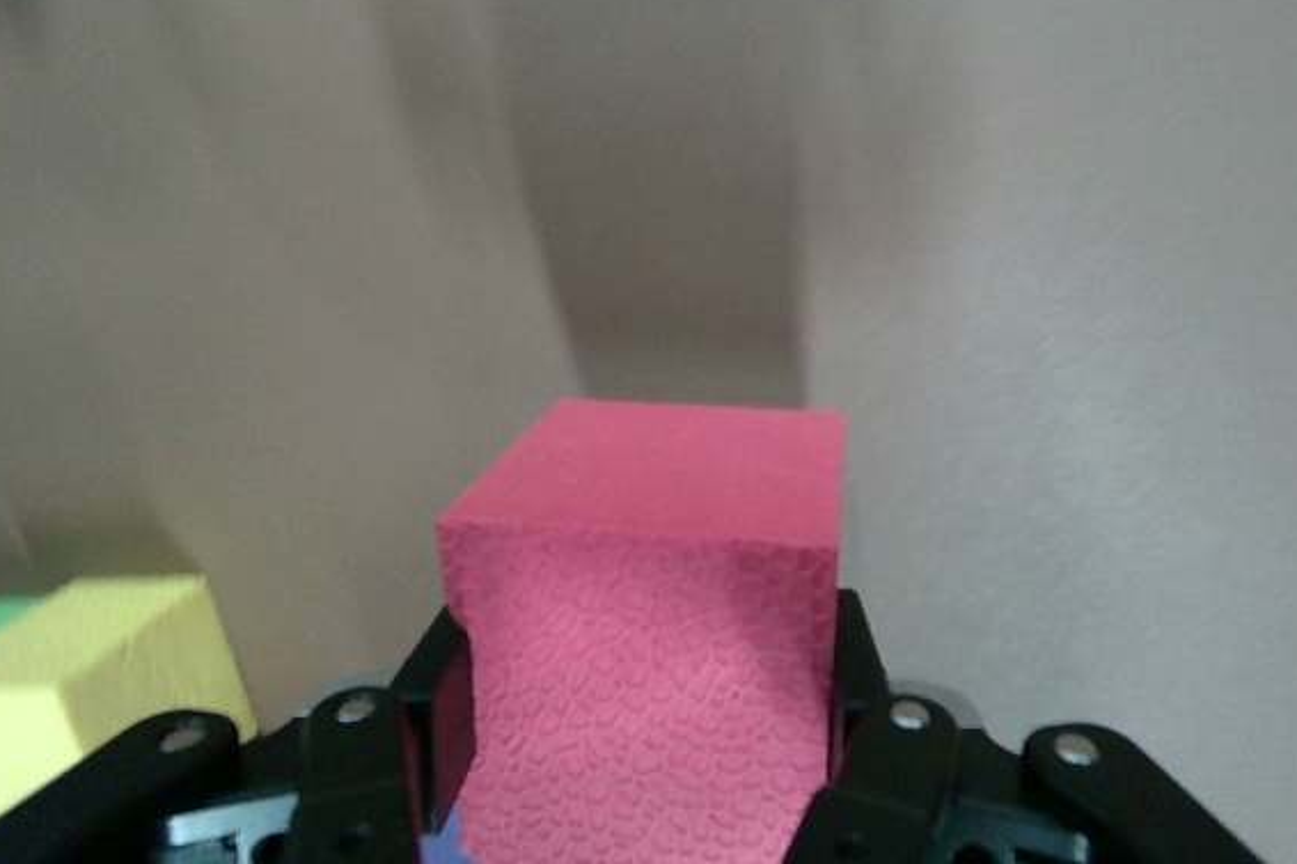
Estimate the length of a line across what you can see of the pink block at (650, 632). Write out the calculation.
Real size ≈ 5.4 cm
Endpoints: (468, 632), (832, 632)
Apparent size = 832 − 468 = 364 px
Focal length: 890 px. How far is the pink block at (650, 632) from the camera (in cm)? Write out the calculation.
Depth = focal length × real size / apparent size = 890 × 5.4 / 364 = 13.2 cm
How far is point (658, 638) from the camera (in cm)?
12.9
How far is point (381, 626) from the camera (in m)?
0.297
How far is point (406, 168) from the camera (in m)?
0.249
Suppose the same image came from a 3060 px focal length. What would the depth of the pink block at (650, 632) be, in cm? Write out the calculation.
Depth = focal length × real size / apparent size = 3060 × 5.4 / 364 = 45.4 cm
